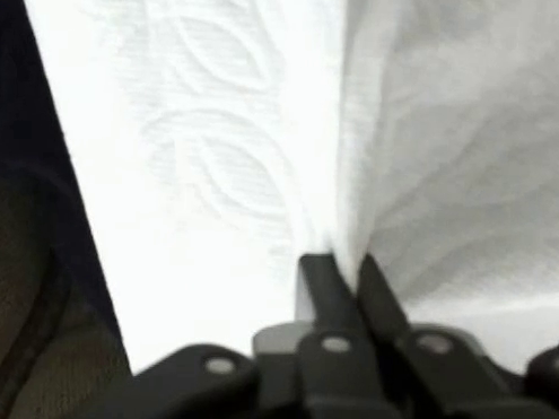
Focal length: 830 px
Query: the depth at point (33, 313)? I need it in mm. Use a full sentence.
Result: The picture puts point (33, 313) at a depth of 390 mm.
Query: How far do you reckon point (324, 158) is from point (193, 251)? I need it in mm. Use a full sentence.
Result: Taking depth into account, point (324, 158) and point (193, 251) are 40 mm apart.
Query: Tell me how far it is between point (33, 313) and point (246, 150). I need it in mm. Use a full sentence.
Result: distance from point (33, 313) to point (246, 150) is roughly 247 mm
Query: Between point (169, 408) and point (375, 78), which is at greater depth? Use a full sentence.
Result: Of the two, point (169, 408) and point (375, 78), the farther is point (375, 78).
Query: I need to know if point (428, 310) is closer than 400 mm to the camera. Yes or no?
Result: yes
